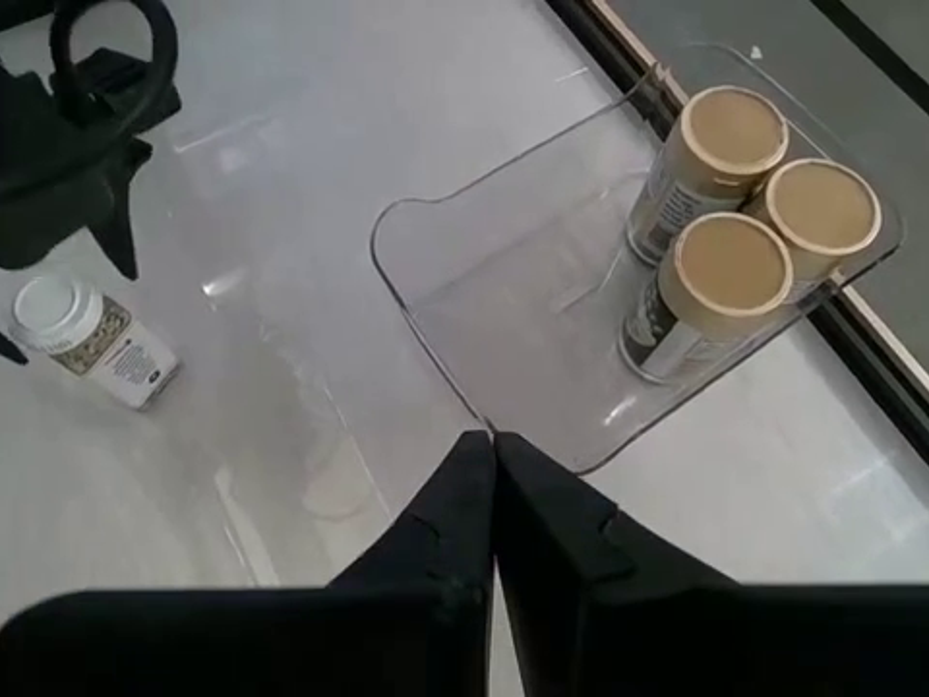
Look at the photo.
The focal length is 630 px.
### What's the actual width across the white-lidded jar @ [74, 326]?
approx. 1.7 inches

